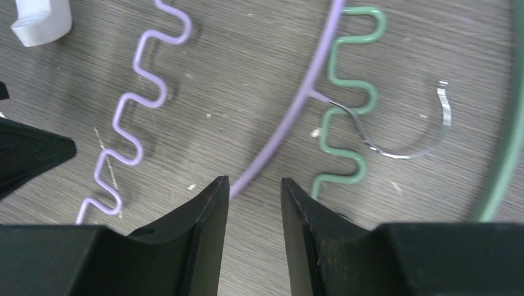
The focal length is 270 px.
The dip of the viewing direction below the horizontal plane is 79 degrees.
